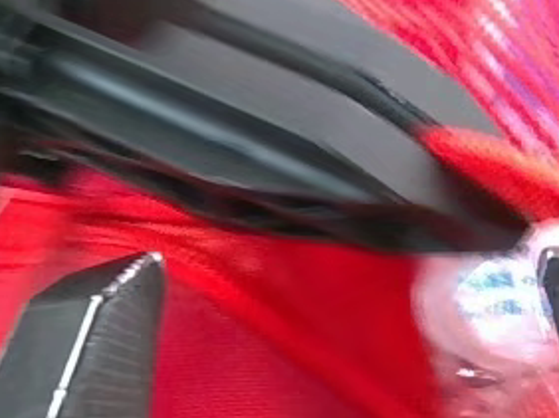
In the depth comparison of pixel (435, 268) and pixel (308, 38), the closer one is pixel (308, 38).
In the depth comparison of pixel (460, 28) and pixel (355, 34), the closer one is pixel (355, 34).
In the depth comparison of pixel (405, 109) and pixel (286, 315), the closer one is pixel (405, 109).
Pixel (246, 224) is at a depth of 114 millimeters.
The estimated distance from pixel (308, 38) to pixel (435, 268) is 45 millimeters.
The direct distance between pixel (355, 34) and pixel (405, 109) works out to 13 millimeters.
